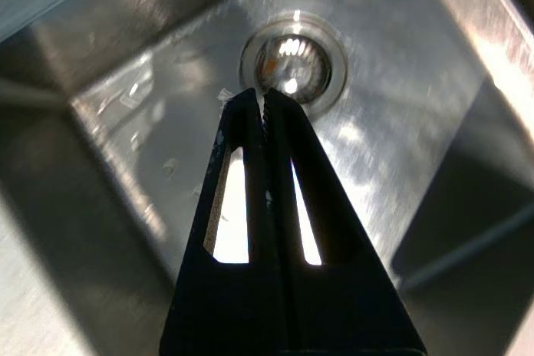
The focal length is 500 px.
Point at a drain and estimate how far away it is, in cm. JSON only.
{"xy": [295, 64], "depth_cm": 58.0}
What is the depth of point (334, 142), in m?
0.57
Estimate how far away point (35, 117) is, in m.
0.50
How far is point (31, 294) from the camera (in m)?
0.37
